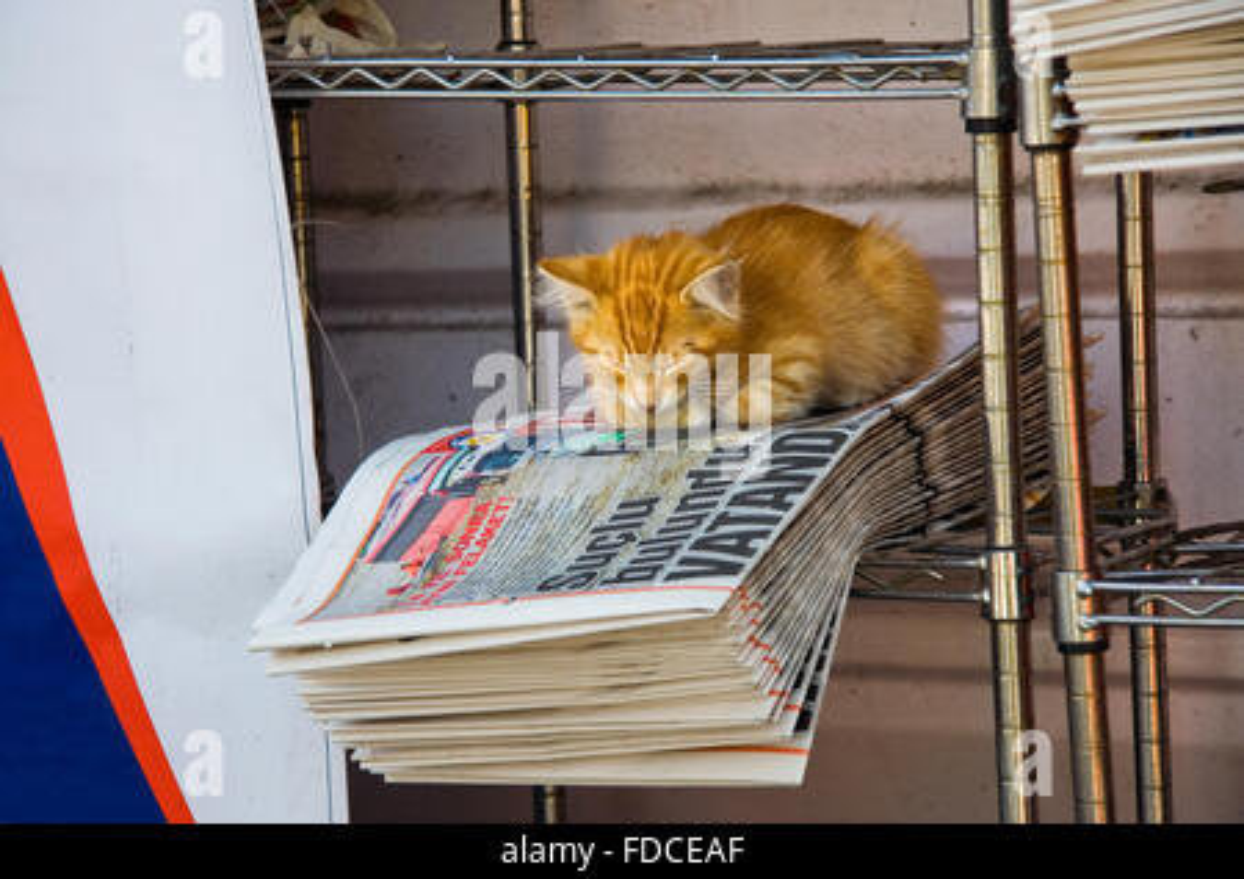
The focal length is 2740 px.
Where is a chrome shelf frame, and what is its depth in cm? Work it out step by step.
Pixel: (639, 73)
Edge pixels: (269, 78), (966, 67)
Span in pixels = √((966 - 269)² + (78 - 67)²) = 697 px
Actual span ≈ 40.2 cm
Distance from the camera = focal length · actual span / span in pixels = 2740 · 40.2 / 697 = 158.0 cm
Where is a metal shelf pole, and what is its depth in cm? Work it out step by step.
Pixel: (1068, 451)
Edge pixels: (1040, 70), (1096, 822)
Span in pixels = √((1096 - 1040)² + (822 - 70)²) = 754 px
Actual span ≈ 41.2 cm
Distance from the camera = focal length · actual span / span in pixels = 2740 · 41.2 / 754 = 149.7 cm
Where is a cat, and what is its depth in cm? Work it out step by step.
Pixel: (747, 310)
Edge pixels: (568, 324), (941, 308)
Span in pixels = √((941 - 568)² + (324 - 308)²) = 373 px
Actual span ≈ 23.8 cm
Distance from the camera = focal length · actual span / span in pixels = 2740 · 23.8 / 373 = 174.8 cm
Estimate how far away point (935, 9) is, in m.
1.97
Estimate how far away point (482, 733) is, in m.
1.42
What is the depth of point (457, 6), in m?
2.06
